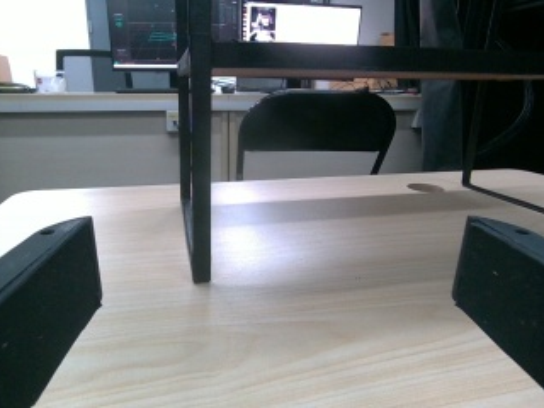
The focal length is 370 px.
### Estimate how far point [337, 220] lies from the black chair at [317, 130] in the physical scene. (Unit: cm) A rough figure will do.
Approximately 51 cm

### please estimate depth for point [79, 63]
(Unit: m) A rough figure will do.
Approximately 2.04 m

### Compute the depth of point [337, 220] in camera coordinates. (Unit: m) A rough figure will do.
Approximately 0.42 m

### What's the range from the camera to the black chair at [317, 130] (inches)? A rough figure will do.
Approximately 35 in

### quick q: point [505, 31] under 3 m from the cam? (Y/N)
Y

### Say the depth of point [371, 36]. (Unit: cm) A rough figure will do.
Approximately 420 cm

